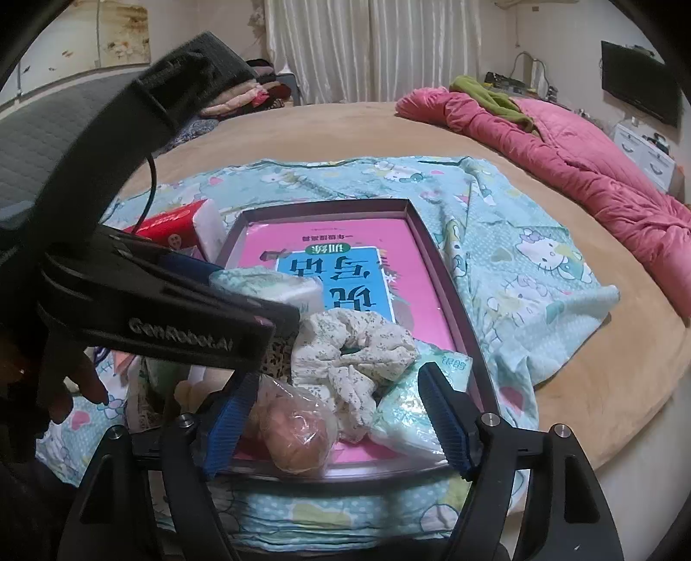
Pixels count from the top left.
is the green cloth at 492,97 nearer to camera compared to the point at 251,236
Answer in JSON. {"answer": false}
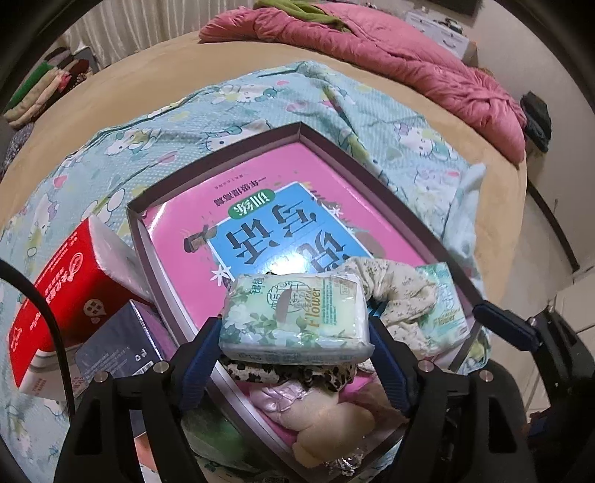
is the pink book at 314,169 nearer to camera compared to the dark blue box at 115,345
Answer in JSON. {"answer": false}
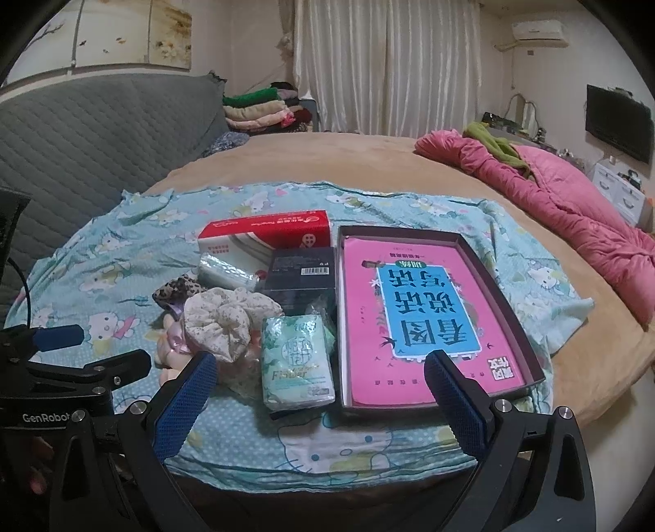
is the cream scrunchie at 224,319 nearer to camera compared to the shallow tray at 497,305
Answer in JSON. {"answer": true}
